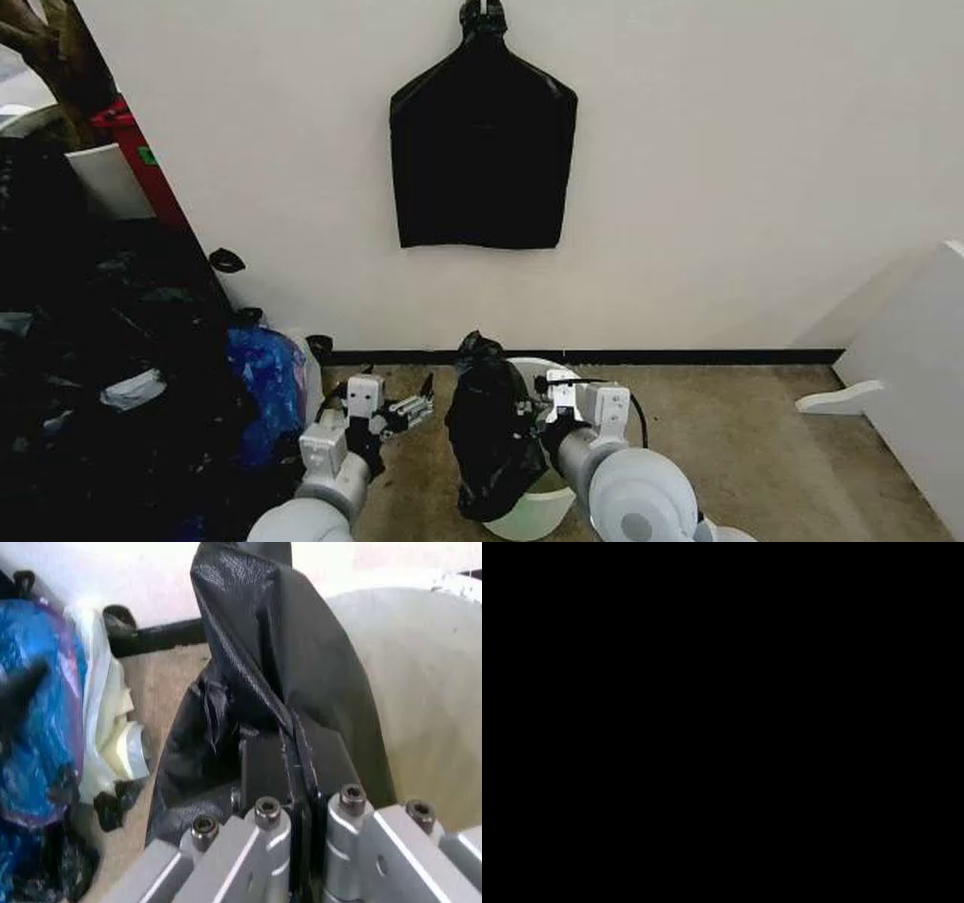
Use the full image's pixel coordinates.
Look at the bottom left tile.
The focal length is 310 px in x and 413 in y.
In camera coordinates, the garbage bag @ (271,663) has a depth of 13.0 centimetres.
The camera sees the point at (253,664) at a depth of 13.3 centimetres.
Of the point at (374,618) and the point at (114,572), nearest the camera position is the point at (374,618).
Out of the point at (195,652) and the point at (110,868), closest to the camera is the point at (110,868).
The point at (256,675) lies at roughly 13.1 centimetres from the camera.
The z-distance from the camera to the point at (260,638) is 13.4 centimetres.
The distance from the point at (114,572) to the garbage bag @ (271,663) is 52.2 centimetres.
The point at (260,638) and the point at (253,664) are 0.9 centimetres apart.
